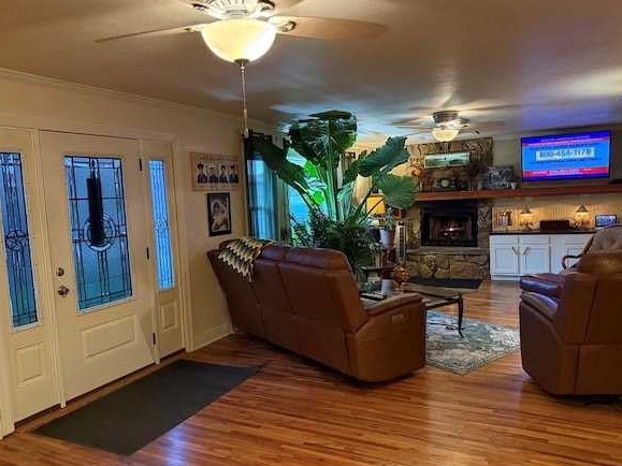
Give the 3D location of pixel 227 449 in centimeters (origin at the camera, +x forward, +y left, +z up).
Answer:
(278, 50, -129)

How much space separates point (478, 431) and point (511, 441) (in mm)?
201

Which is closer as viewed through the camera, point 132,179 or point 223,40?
point 223,40

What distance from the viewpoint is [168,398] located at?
3523 mm

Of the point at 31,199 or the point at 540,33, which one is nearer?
the point at 540,33

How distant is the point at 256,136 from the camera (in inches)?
207

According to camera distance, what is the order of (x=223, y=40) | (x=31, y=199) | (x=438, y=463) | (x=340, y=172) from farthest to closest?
1. (x=340, y=172)
2. (x=31, y=199)
3. (x=438, y=463)
4. (x=223, y=40)

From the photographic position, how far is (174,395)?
358cm

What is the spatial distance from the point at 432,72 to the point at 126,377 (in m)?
3.53

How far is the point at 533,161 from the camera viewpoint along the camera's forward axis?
746 cm

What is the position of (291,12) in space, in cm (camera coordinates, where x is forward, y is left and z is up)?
(227, 9, 107)

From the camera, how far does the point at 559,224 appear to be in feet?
23.7

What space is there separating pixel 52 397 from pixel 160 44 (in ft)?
8.52

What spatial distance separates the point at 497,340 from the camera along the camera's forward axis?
178 inches

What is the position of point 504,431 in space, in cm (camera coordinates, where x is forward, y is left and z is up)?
(283, -119, -122)

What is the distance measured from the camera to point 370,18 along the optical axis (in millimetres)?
2383

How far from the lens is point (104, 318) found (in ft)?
12.5

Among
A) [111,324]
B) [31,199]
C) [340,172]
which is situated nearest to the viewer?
[31,199]

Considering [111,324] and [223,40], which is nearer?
[223,40]

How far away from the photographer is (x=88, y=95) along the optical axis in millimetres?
3676

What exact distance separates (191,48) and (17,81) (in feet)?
4.42

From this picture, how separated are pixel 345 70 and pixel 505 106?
8.24 ft

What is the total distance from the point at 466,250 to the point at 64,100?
6406 mm
